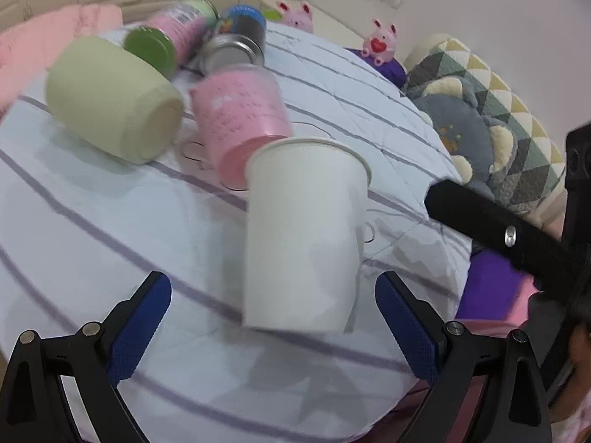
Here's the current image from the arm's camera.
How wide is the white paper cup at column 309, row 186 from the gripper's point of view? Just about 5.4 cm.
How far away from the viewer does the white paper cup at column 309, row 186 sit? Its depth is about 11.3 cm.
